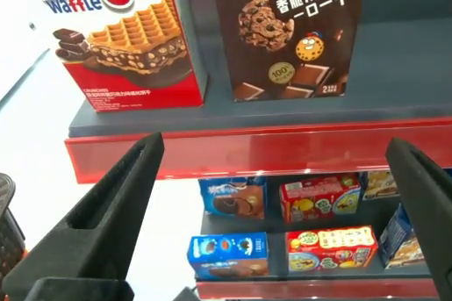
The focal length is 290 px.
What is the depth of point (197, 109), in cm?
24.2
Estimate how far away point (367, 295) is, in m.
0.514
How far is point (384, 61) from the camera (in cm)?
26.2
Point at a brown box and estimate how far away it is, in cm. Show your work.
Pixel: (288, 36)
Endpoints: (226, 50), (351, 50)
Apparent span = 351 - 226 = 125 px
Real span ~ 9.0 cm
Distance from the camera = focal length * real span / apparent span = 290 * 9.0 / 125 = 20.9 cm
